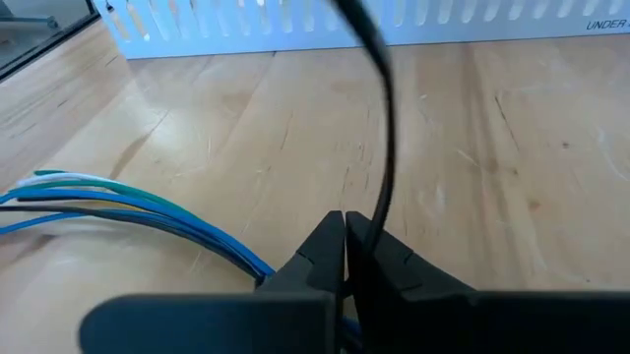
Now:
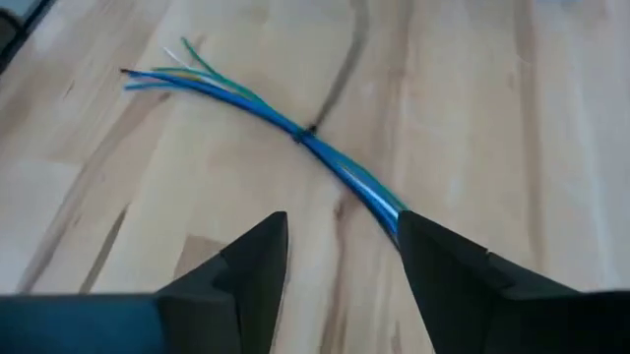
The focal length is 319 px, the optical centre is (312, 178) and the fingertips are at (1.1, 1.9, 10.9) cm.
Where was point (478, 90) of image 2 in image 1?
out of view
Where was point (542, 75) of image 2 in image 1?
out of view
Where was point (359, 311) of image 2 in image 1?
out of view
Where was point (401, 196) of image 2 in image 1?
out of view
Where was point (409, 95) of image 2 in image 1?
[529, 208]
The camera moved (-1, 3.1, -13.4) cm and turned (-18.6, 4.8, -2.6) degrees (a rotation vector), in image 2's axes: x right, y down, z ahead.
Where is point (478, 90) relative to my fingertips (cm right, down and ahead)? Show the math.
Match in image 1: out of view, so can't triangulate
Depth ≈ 25.4 cm
Right of the camera ≈ 13.4 cm
Down from the camera ≈ -7.0 cm
From the fingertips = (right, down, depth) - fingertips = (13.4, -7.0, 25.4) - (1.1, 1.9, 10.9) = (12.3, -8.9, 14.5) cm
Would closing now pinch that exact spot? no
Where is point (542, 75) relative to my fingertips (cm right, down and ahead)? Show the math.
Match in image 1: out of view, so can't triangulate
Depth ≈ 26.2 cm
Right of the camera ≈ 19.2 cm
Down from the camera ≈ -8.6 cm
From the fingertips = (right, down, depth) - fingertips = (19.2, -8.6, 26.2) - (1.1, 1.9, 10.9) = (18.1, -10.5, 15.3) cm
Would closing now pinch that exact spot? no
